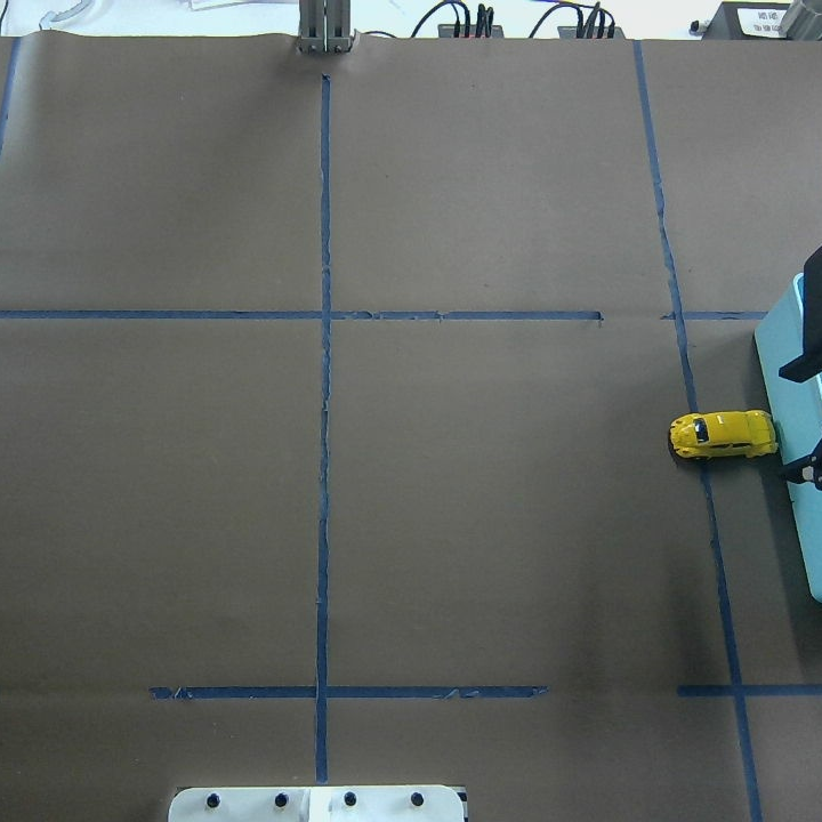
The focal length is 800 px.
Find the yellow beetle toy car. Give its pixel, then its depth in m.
(706, 434), 0.811 m
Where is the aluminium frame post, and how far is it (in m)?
(323, 25), 0.993 m
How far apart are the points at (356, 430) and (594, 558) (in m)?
0.274
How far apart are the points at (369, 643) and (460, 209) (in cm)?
51.1
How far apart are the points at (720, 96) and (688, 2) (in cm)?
28.7
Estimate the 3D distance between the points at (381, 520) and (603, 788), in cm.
31.9
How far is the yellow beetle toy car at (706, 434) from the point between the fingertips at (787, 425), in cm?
16.3
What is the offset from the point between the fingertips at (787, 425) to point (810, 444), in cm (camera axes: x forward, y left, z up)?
13.3, -9.6, -2.1
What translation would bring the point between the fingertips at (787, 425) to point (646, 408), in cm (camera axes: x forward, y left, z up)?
21.3, 3.3, 1.5
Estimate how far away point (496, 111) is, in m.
1.000
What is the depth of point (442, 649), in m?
0.768
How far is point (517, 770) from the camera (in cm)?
73.3
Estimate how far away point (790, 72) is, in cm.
102.7
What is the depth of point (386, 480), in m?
0.830
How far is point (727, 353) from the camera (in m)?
0.890
